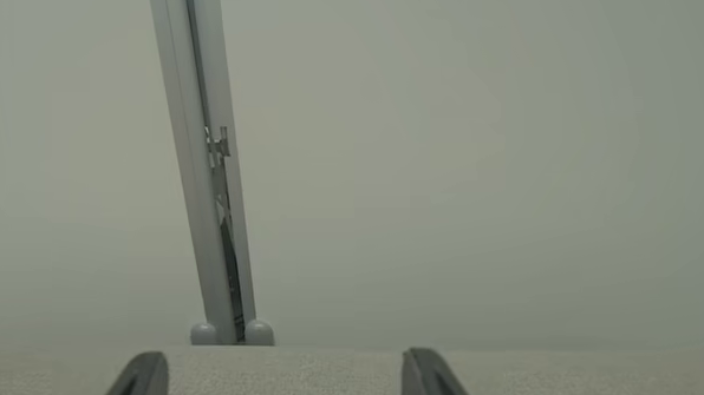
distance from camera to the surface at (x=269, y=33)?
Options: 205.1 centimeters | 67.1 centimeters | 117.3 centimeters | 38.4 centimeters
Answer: 67.1 centimeters
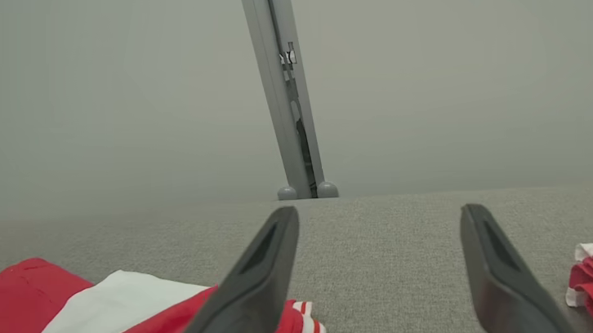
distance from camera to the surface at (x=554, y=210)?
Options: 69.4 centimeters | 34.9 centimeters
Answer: 34.9 centimeters
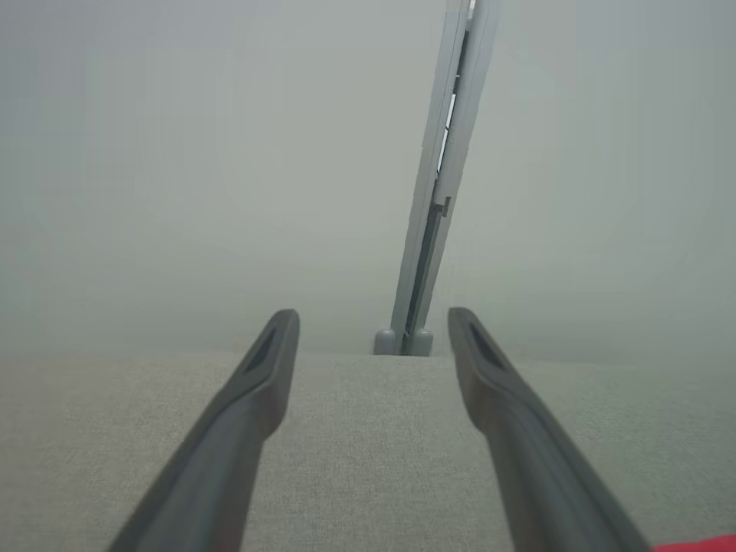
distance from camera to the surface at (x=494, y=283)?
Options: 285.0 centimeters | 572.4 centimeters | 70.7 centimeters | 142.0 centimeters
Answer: 70.7 centimeters
